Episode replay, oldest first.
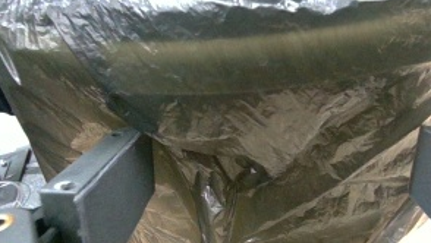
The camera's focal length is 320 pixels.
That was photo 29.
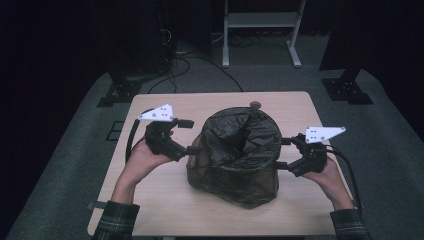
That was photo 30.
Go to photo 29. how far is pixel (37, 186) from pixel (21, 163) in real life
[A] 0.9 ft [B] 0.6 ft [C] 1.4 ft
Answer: [B]
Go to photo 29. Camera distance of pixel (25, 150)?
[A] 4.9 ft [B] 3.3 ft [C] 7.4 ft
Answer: [A]
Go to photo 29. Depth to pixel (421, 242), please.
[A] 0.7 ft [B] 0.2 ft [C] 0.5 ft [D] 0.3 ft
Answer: [A]
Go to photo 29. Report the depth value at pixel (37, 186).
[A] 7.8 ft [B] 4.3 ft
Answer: [B]
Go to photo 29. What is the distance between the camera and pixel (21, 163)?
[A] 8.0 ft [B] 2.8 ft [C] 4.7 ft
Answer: [C]
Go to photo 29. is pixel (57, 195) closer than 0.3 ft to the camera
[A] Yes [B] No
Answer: [A]
